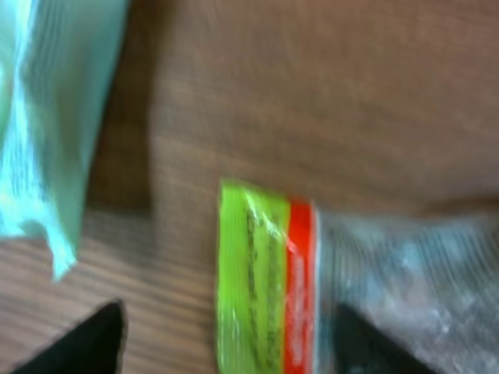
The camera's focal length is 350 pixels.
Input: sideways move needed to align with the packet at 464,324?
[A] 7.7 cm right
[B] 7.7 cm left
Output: A
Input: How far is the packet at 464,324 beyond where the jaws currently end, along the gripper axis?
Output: 1.2 cm.
